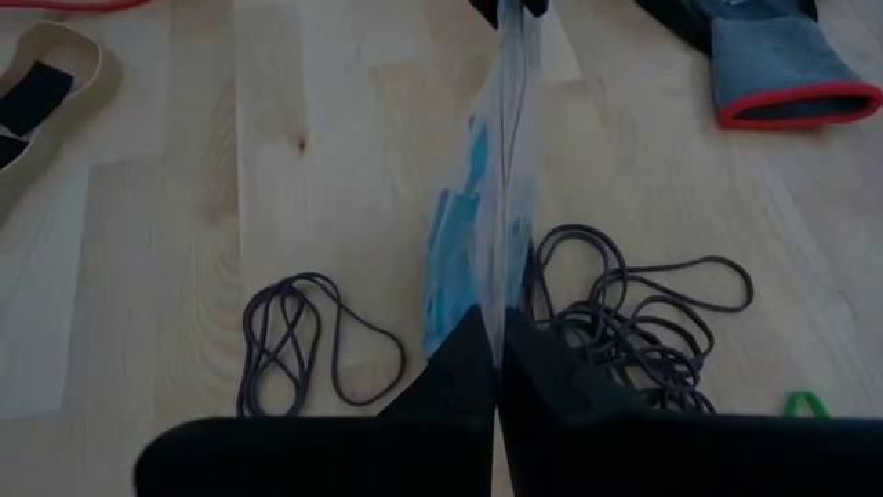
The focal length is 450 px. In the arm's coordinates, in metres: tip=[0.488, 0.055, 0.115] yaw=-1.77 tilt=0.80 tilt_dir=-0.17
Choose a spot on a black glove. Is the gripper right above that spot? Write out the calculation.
Black glove: pixel (787, 84)
Where the gripper would land: (475, 393)
Offset right in the picture ≈ 0.176 m
Offset up in the picture ≈ 0.161 m
Picture right, in the arm's axes = (cos(yaw), sin(yaw)) = (cos(-1.77), sin(-1.77)) = (-0.198, -0.980)
Picture up, in the arm's axes = (-sin(yaw), cos(yaw)) = (0.980, -0.198)
Move = offset right × picture right + offset up × picture up = 0.176 × (-0.198, -0.980) + 0.161 × (0.980, -0.198) = (0.123, -0.204) m
New position = tip + move = (0.488, 0.055) + (0.123, -0.204) = (0.611, -0.149) m
Length of the move = √(0.123² + (-0.204)²) = 0.238 m
Lined up (within 0.02 m)? 0.238 ≥ 0.02, so no
